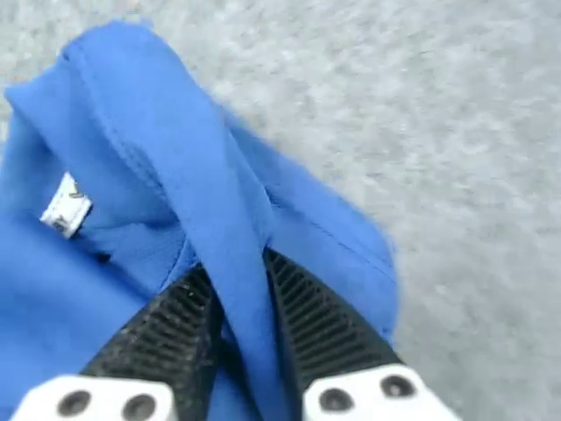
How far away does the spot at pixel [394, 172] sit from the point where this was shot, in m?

Looks like 0.166m.

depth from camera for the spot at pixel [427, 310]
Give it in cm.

Depth: 15.9cm.

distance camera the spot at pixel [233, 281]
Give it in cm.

11.5cm or so.

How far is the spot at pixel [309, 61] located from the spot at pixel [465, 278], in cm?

Best guess: 11.0cm.

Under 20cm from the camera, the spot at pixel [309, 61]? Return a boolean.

True

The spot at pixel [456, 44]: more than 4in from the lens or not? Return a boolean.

True

